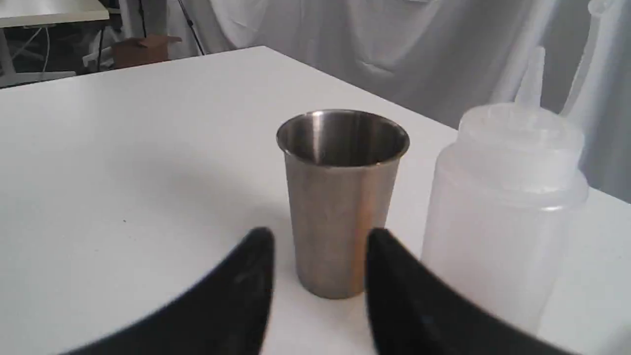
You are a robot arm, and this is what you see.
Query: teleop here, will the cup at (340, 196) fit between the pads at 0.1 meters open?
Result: Yes
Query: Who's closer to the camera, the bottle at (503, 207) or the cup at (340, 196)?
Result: The bottle
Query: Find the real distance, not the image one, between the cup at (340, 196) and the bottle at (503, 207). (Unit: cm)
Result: 10.1 centimeters
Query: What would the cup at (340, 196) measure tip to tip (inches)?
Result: 5.3 inches
